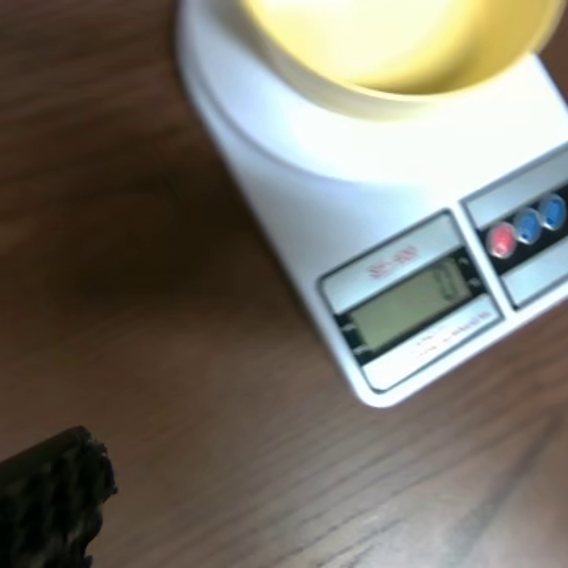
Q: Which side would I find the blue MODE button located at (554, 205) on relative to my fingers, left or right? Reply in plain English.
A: Measured against the claw, the blue MODE button located at (554, 205) lies right.
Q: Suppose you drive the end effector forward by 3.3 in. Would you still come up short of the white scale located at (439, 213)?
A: Yep.
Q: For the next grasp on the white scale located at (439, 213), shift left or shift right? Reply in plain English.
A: To bring the tool in line with the white scale located at (439, 213), nudge it right.
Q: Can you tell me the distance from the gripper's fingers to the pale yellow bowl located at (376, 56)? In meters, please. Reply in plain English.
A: The distance from the fingertips to the pale yellow bowl located at (376, 56) is 0.170 m.
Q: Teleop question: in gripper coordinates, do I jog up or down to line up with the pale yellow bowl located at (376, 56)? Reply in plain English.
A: To aim directly at the pale yellow bowl located at (376, 56), the end effector must shift, in its own frame, up.
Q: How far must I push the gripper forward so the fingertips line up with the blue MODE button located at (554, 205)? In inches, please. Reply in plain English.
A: Looking down the gripper's axis, the fingertips are behind the blue MODE button located at (554, 205) by 6.2 in.
